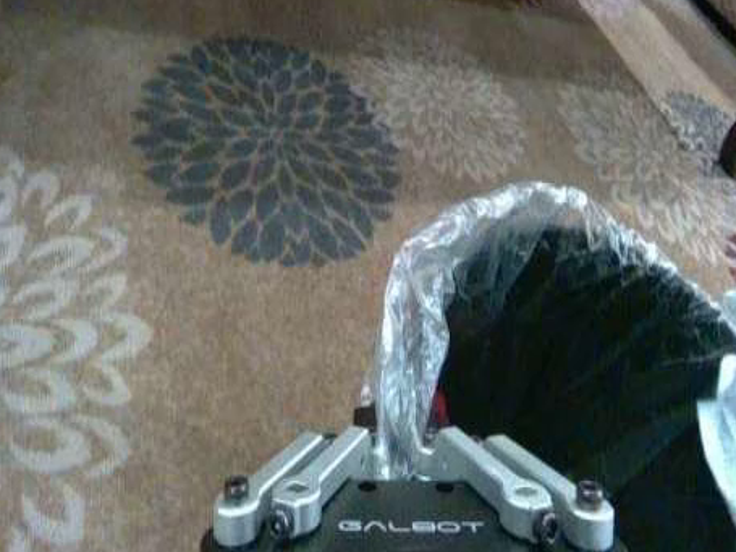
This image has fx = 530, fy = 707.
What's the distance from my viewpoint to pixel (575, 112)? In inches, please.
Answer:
41.1 in
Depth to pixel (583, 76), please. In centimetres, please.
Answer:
114.3 cm
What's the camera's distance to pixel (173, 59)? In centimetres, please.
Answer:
75.0 cm
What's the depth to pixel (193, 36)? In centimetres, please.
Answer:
78.9 cm
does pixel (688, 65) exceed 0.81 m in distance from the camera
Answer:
yes
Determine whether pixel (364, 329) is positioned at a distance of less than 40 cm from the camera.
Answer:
no
